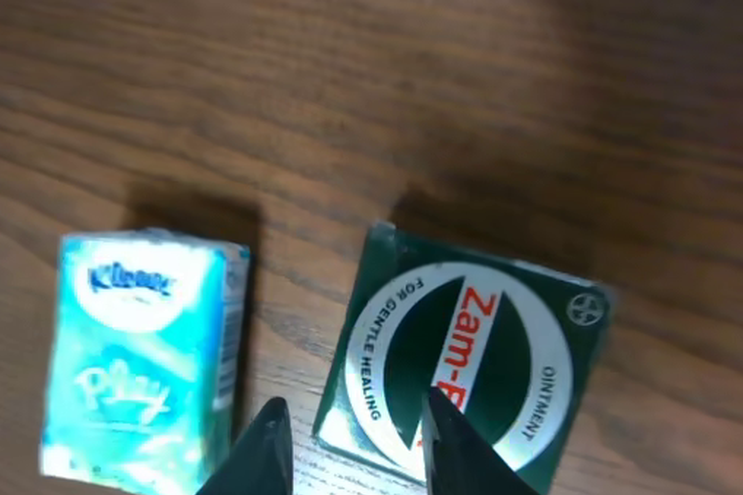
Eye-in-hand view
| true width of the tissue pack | 0.054 m |
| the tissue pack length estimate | 0.076 m |
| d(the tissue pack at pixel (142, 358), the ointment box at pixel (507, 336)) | 0.100 m |
